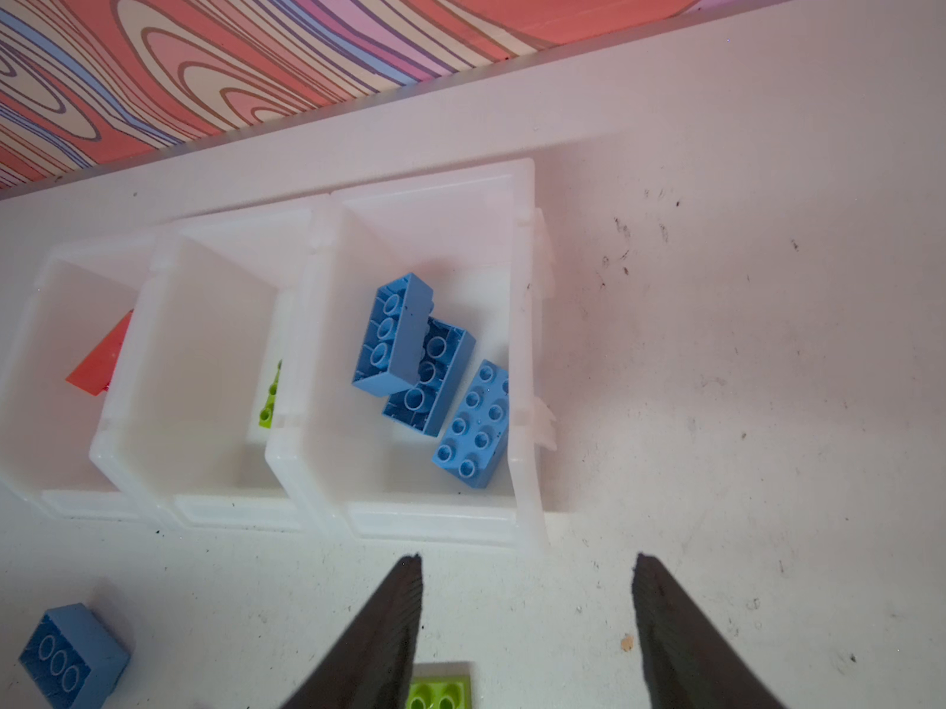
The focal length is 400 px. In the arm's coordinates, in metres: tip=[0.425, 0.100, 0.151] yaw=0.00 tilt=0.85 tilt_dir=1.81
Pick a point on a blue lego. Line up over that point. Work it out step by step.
Blue lego: pixel (73, 658)
Spot straight below the gripper: (582, 538)
Error right in the image ≈ -0.330 m
Error up in the image ≈ -0.069 m
Image right, in the arm's axes = (cos(yaw), sin(yaw)) = (cos(0.00), sin(0.00)) = (1.000, 0.000)
Image up, in the arm's axes = (-sin(yaw), cos(yaw)) = (0.000, 1.000)
Move = error right × image right + error up × image up = -0.330 × (1.000, 0.000) + (-0.069) × (0.000, 1.000) = (-0.330, -0.069) m
Target = tip + move = (0.425, 0.100) + (-0.330, -0.069) = (0.095, 0.031) m
Distance to move = √((-0.330)² + (-0.069)²) = 0.337 m
Already lined up (within 0.02 m)? 0.337 ≥ 0.02, so no
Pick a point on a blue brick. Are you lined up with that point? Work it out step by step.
Blue brick: pixel (415, 407)
Spot straight below the gripper: (582, 538)
Error right in the image ≈ -0.092 m
Error up in the image ≈ 0.068 m
Image right, in the arm's axes = (cos(yaw), sin(yaw)) = (cos(0.00), sin(0.00)) = (1.000, 0.000)
Image up, in the arm's axes = (-sin(yaw), cos(yaw)) = (0.000, 1.000)
Move = error right × image right + error up × image up = -0.092 × (1.000, 0.000) + 0.068 × (0.000, 1.000) = (-0.092, 0.068) m
Target = tip + move = (0.425, 0.100) + (-0.092, 0.068) = (0.333, 0.168) m
Distance to move = √((-0.092)² + 0.068²) = 0.114 m
Lined up (within 0.02 m)? 0.114 ≥ 0.02, so no
